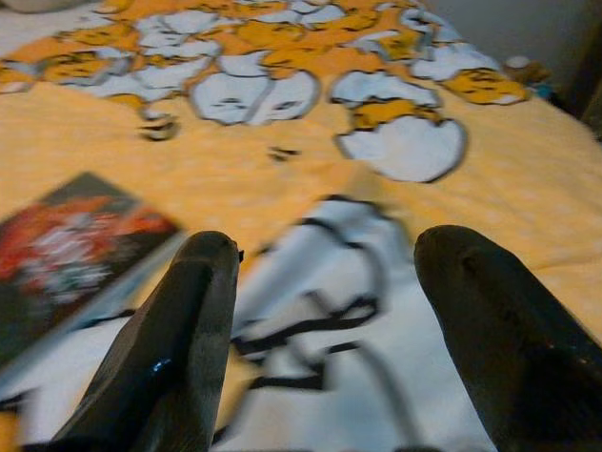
Please tell me the depth of the surface at (331, 318) as seen from the camera. Give it in inches. Just the number.
7.7

Please tell me the depth of the surface at (208, 92) as seen from the camera. Give it in inches. Just the number.
20.8

Please tell me the depth of the surface at (182, 198) as seen from the camera. Give it in inches. Just the number.
12.6

Please tell me the depth of the surface at (497, 79) as seen from the camera. Give it in inches. Just the number.
20.5

Please tell me the depth of the surface at (469, 295) as seen from the camera. Give it in inches. Just the number.
3.1

